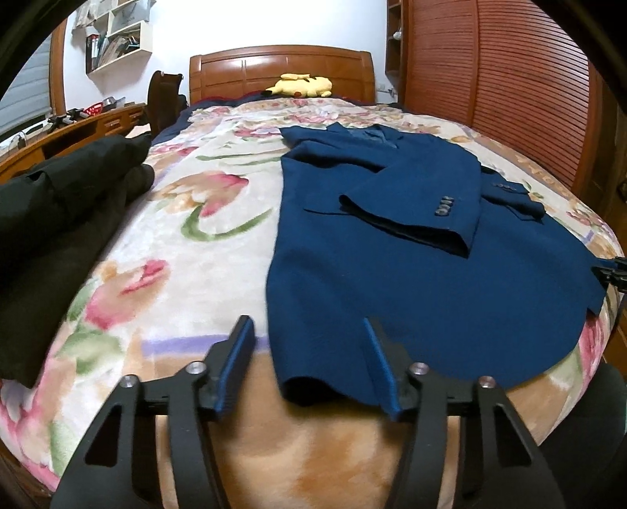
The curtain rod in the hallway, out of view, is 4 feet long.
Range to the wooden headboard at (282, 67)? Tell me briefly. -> Approximately 123.8 centimeters.
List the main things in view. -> bed, floral blanket, jacket, dark garment, plush toy, headboard, wall shelf, gripper
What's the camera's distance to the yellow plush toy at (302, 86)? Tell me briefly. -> 119.6 centimeters from the camera.
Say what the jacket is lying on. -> The jacket is lying on the bed.
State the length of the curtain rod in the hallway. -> The curtain rod in the hallway is 4 feet long.
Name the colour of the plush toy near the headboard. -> yellow
